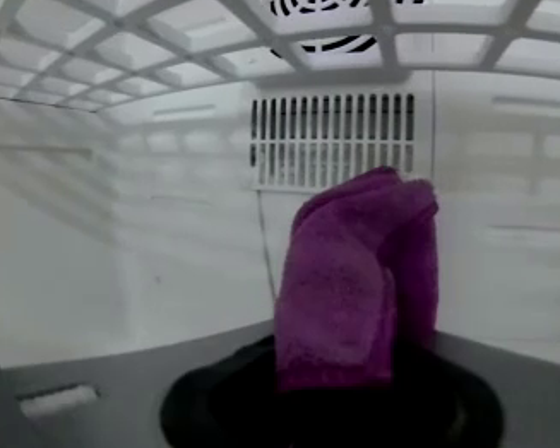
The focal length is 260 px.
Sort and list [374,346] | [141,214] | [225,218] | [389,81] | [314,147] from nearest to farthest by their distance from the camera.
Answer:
[374,346], [389,81], [314,147], [225,218], [141,214]

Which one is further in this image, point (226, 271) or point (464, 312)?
point (226, 271)

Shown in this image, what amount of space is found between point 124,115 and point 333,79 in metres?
0.170

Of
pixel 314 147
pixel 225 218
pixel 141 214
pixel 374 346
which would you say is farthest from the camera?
pixel 141 214

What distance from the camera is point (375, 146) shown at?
11.3 centimetres

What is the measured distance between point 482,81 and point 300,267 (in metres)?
0.115

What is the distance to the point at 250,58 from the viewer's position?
0.400 ft

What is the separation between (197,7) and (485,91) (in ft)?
0.579

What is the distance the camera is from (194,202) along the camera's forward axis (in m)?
0.170

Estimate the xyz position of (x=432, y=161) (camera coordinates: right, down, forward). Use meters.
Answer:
(0.069, -0.028, 0.102)

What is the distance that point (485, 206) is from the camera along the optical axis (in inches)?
3.68

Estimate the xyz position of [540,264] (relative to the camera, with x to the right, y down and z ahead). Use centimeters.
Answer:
(11.9, 2.3, 8.4)

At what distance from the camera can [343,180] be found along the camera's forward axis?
4.86 inches

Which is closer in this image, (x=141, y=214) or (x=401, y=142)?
(x=401, y=142)

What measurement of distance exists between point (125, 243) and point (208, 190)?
103 mm

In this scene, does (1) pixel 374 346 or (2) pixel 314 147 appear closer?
(1) pixel 374 346

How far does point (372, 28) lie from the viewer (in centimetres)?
5.7

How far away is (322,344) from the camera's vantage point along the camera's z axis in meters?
0.077

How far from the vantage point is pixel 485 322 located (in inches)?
3.92

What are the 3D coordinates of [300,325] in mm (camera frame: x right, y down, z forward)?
(6, 33, 81)

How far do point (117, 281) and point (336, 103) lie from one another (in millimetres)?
224

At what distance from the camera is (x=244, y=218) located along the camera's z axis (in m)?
0.154

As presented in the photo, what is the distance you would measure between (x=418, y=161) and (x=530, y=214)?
0.194 ft
